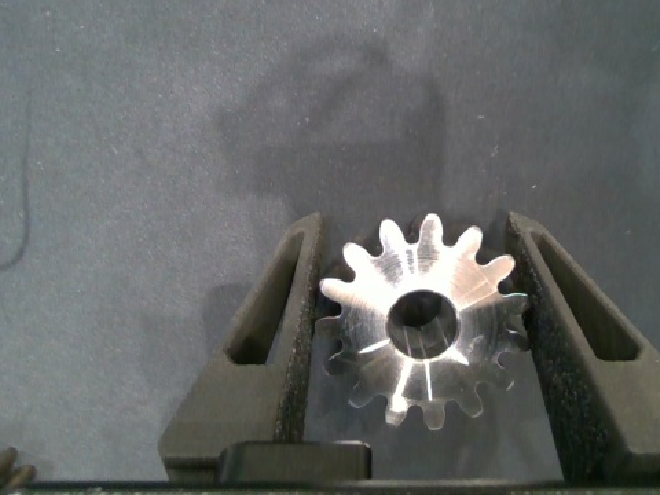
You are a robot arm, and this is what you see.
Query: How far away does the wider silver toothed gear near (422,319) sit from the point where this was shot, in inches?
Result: 4.5 inches
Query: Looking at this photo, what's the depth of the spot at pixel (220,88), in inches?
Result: 4.9 inches
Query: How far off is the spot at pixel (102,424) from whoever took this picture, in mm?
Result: 150 millimetres
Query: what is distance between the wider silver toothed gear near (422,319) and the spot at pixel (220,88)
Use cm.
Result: 8.2 centimetres
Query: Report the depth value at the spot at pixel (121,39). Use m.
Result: 0.121 metres
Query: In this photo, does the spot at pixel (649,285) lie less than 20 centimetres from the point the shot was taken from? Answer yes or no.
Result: Yes
